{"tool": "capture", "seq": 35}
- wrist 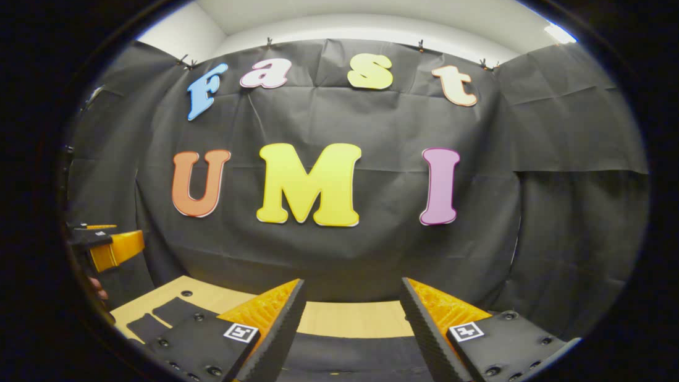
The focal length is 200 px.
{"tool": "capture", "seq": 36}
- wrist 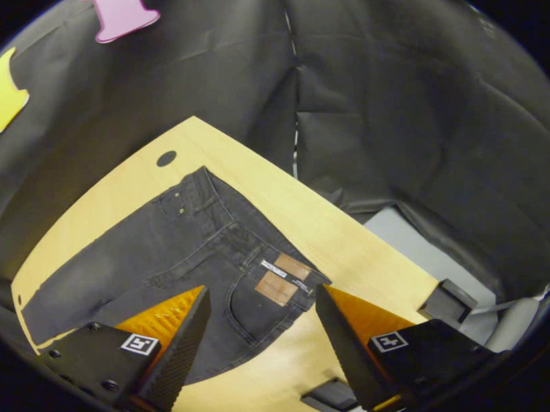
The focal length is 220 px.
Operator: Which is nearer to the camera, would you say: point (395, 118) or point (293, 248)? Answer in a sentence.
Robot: Comparing point (395, 118) and point (293, 248), the smaller distance from the camera belongs to point (293, 248).
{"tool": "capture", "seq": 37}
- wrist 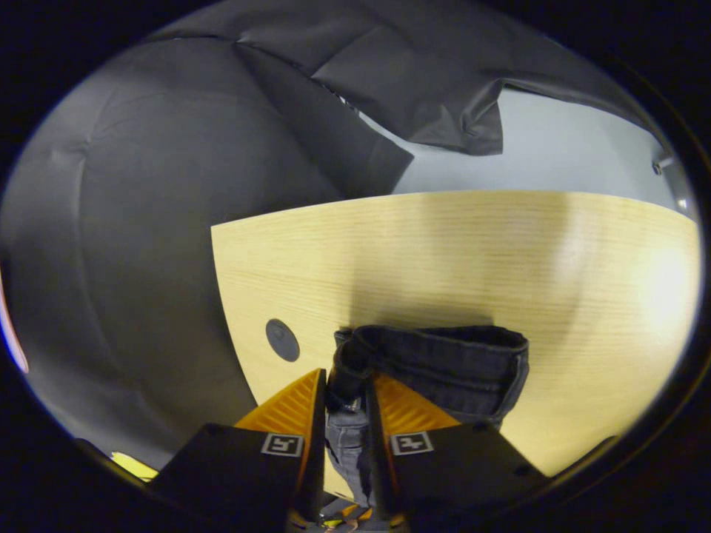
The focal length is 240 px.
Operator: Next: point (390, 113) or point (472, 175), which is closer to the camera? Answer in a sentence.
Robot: In the comparison between point (390, 113) and point (472, 175), the closer to the camera is point (390, 113).
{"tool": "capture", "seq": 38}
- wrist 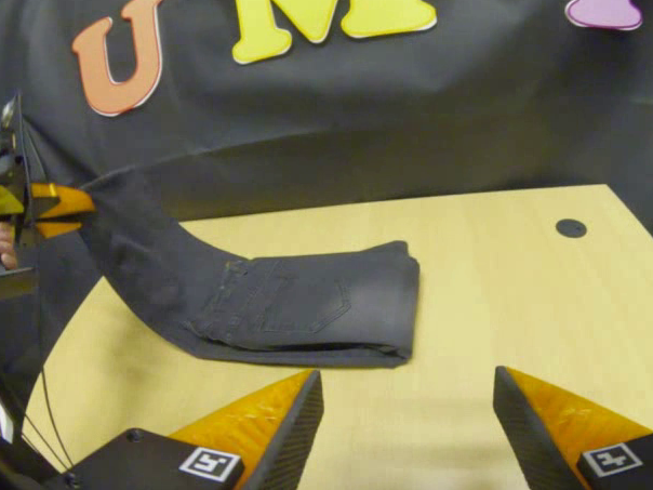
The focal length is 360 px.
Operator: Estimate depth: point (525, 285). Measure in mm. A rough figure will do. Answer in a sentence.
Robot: Looking through the camera, point (525, 285) is about 437 millimetres away.
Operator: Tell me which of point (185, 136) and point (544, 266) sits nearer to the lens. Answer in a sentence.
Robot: Of point (185, 136) and point (544, 266), the one in front from the camera's view is point (544, 266).
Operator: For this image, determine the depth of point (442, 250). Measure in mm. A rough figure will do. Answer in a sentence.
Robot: The range from the camera to point (442, 250) is 560 millimetres.
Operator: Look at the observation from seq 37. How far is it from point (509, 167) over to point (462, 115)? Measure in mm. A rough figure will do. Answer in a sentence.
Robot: Measured point to point, point (509, 167) and point (462, 115) are 275 millimetres apart.
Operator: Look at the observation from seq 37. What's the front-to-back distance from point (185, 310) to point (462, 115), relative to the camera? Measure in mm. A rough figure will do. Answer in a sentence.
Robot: The front-to-back separation from point (185, 310) back to point (462, 115) is 396 millimetres.
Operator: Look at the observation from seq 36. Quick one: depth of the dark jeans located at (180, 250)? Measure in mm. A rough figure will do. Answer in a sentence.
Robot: The dark jeans located at (180, 250) are at a depth of 258 millimetres.
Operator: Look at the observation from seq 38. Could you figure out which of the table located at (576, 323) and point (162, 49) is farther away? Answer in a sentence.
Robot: From the camera's viewpoint, the farther of the table located at (576, 323) and point (162, 49) is point (162, 49).
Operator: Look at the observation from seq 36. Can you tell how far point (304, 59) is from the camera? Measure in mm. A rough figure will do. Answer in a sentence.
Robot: The distance between the lens and point (304, 59) is 570 millimetres.
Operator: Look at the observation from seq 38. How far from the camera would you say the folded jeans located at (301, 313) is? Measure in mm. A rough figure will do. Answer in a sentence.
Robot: Relative to the camera, the folded jeans located at (301, 313) sit at a depth of 456 millimetres.
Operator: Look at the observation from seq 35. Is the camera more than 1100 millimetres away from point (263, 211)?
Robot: no
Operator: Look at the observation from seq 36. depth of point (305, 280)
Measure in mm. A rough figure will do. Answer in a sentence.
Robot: From the lens, point (305, 280) is about 204 millimetres away.
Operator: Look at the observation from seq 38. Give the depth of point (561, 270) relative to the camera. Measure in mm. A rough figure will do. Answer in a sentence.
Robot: The depth at point (561, 270) is 430 millimetres.
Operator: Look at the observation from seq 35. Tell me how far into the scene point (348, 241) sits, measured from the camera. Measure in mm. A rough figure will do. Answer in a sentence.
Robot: By my estimate, point (348, 241) is 636 millimetres from the camera.
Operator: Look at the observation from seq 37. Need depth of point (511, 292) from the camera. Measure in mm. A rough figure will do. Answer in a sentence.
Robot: The z-distance from the camera to point (511, 292) is 105 millimetres.
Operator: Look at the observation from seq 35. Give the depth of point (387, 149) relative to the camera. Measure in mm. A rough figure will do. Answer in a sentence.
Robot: Measured from the camera, point (387, 149) is 701 millimetres away.
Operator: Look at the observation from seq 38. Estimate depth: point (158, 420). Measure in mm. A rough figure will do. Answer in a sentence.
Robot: Point (158, 420) appears at a camera distance of 398 millimetres.
